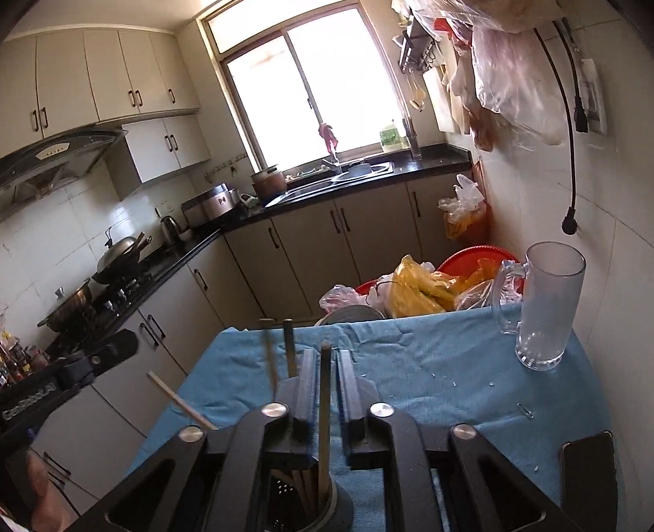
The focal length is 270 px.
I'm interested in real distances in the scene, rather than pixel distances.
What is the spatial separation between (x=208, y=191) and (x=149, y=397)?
1.179 meters

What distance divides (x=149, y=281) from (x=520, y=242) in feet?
4.981

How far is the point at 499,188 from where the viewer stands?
31.04 inches

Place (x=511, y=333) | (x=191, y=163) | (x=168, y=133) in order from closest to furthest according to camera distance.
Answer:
(x=511, y=333)
(x=168, y=133)
(x=191, y=163)

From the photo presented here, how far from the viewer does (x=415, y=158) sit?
1.435 m

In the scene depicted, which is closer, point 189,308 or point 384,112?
point 189,308

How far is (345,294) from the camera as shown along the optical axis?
86.6cm

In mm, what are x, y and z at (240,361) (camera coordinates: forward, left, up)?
(474, 166, -182)

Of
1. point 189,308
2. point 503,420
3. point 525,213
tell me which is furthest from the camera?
point 189,308

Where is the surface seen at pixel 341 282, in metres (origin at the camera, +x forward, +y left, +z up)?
(1.554, -0.085, -0.095)

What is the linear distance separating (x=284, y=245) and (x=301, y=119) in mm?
974

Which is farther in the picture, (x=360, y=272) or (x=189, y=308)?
(x=360, y=272)

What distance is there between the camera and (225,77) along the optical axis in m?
1.618

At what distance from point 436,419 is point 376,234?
3.780ft

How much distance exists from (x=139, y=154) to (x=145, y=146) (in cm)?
8.3

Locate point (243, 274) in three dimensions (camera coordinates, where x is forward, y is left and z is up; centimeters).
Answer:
(168.4, 54.2, -5.1)

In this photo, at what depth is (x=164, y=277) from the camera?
43.41 inches

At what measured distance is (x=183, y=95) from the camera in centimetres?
148.9

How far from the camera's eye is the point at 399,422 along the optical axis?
0.214ft

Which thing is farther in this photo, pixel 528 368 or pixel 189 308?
pixel 189 308

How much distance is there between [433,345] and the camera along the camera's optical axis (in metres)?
0.370

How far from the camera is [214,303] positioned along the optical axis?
139.1 centimetres

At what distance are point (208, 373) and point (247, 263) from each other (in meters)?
1.216
